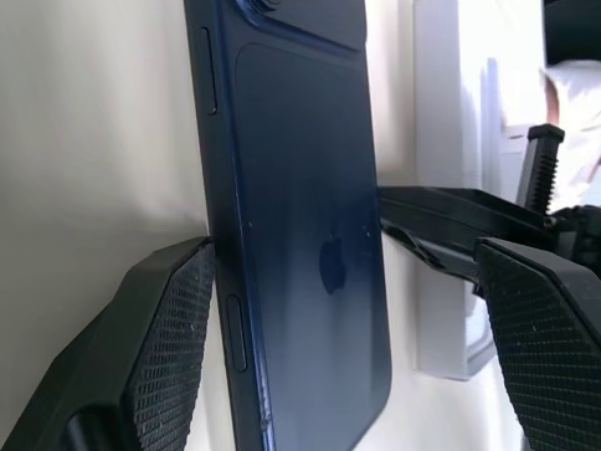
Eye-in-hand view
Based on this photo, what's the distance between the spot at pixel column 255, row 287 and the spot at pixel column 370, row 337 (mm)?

65 millimeters

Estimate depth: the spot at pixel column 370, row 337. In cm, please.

15.5 centimeters

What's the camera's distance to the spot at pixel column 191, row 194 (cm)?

10.2 centimeters

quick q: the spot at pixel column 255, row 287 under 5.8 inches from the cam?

Yes

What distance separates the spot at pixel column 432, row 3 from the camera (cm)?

21.9 centimeters

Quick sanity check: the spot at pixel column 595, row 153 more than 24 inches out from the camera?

Yes

